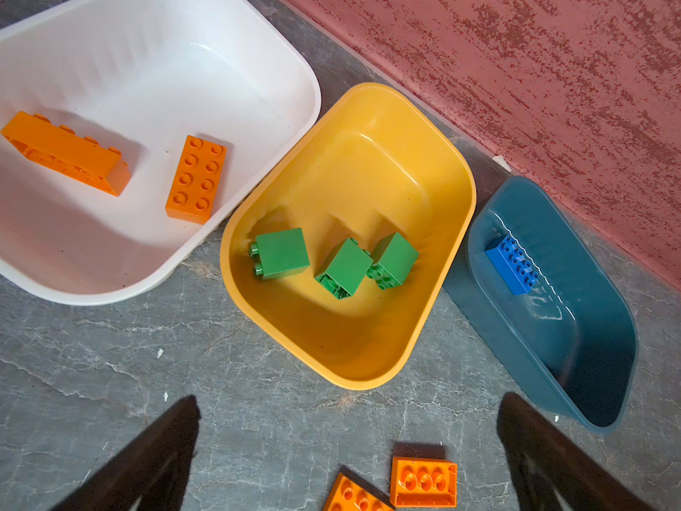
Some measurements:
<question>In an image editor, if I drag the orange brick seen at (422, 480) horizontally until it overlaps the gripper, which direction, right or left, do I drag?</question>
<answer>Left</answer>
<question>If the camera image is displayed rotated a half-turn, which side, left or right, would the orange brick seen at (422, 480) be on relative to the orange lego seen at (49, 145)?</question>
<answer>Left</answer>
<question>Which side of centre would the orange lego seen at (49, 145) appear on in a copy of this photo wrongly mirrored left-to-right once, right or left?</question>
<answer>Right</answer>
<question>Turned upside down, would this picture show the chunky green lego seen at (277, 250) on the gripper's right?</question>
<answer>Yes</answer>
